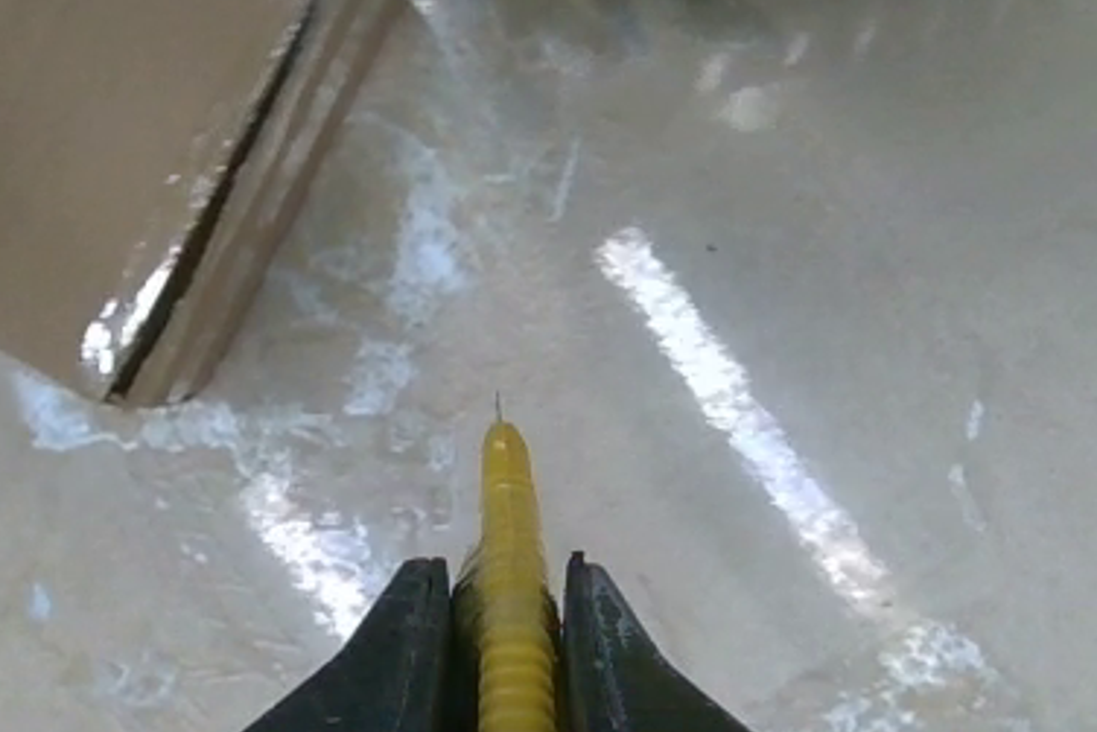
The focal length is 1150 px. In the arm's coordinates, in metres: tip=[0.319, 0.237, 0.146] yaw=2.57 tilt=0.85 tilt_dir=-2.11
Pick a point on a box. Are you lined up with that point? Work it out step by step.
Box: at (51, 36)
Where the gripper would land if lowered straight down: (528, 507)
Gap right in the picture ≈ -0.091 m
Gap up in the picture ≈ 0.095 m
Picture right, in the arm's axes = (cos(yaw), sin(yaw)) = (cos(2.57), sin(2.57)) = (-0.841, 0.541)
Picture up, in the arm's axes = (-sin(yaw), cos(yaw)) = (-0.541, -0.841)
Move = gap right * picture right + gap up * picture up = -0.091 * (-0.841, 0.541) + 0.095 * (-0.541, -0.841) = (0.025, -0.129) m
Goal = tip + move = (0.319, 0.237) + (0.025, -0.129) = (0.344, 0.108) m
Length of the move = sqrt(0.025^2 + (-0.129)^2) = 0.131 m
Lined up (within 0.02 m)? 0.131 >= 0.02, so no
